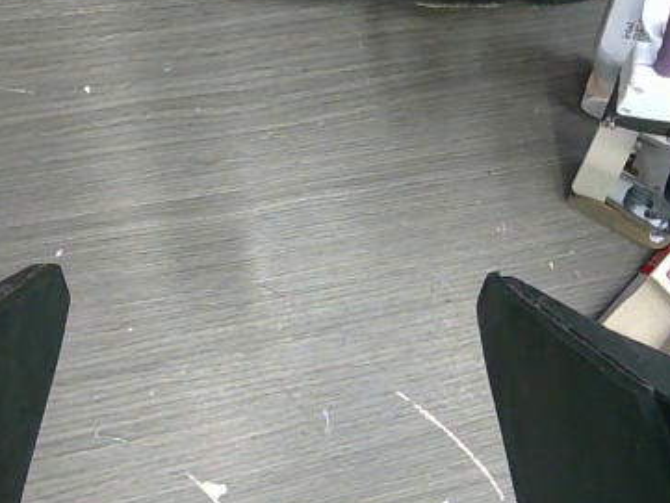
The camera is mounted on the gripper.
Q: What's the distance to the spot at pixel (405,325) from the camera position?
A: I'd say 0.357 m.
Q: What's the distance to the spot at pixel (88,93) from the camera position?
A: I'd say 0.311 m.
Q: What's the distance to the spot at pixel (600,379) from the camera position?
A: I'd say 0.099 m.
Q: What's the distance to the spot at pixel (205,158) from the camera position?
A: I'd say 0.327 m.
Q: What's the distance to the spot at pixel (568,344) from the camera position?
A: I'd say 0.109 m.
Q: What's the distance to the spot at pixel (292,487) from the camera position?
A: I'd say 0.344 m.
